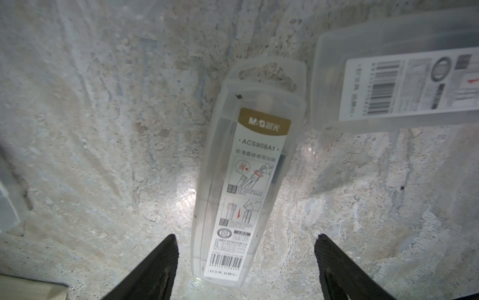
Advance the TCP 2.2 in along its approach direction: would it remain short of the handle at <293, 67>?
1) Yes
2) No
2
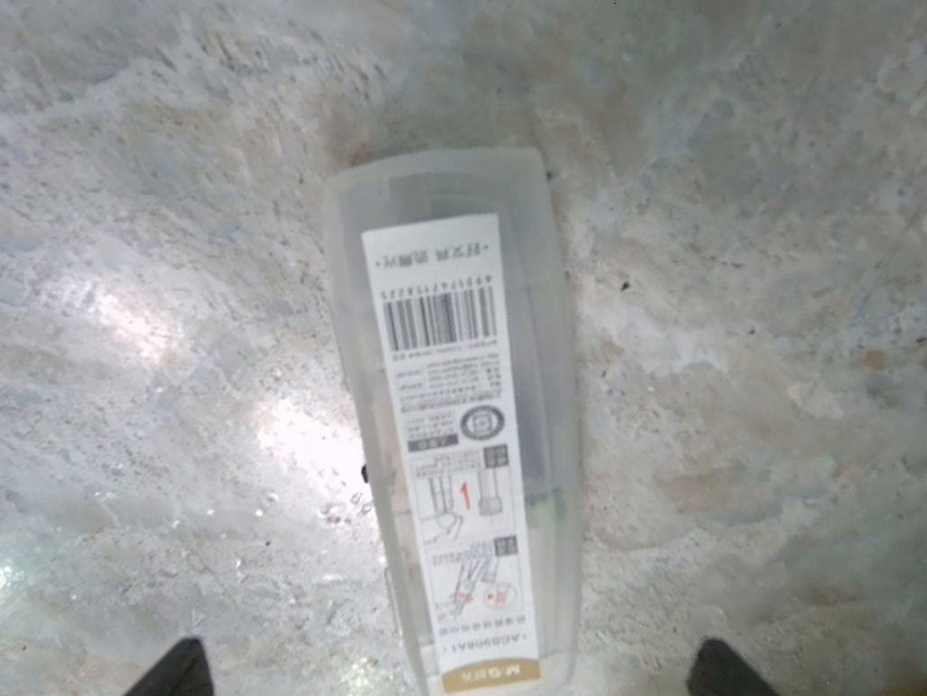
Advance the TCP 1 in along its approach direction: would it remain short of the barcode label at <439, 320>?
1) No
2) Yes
2
